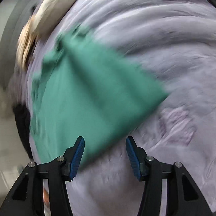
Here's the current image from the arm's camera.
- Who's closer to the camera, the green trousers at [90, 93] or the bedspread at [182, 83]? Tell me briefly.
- the bedspread
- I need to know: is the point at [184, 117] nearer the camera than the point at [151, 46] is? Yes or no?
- Yes.
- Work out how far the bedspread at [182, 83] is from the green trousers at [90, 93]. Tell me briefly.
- 4.5in
